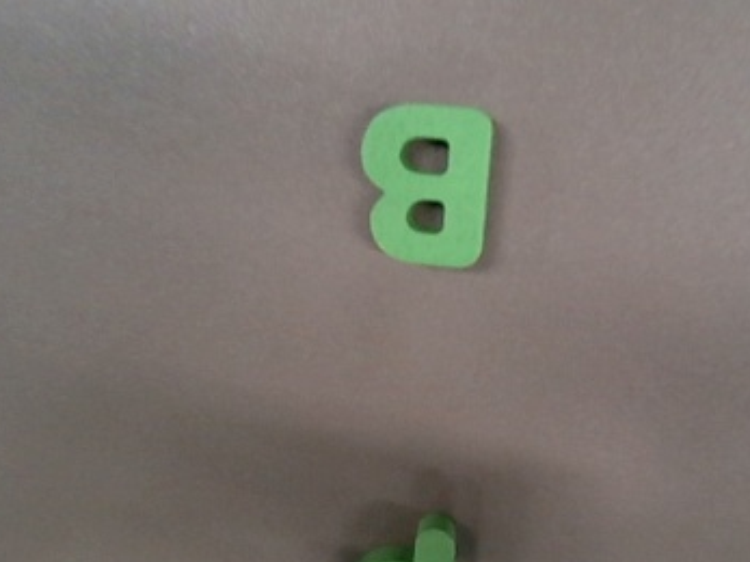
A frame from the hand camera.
Question: the depth at the green letter @ (448,238)?
Answer: 16.5 cm

Question: Could a parallel gripper set to 4 cm close around the green letter @ (448,238)? Yes or no?
Answer: yes

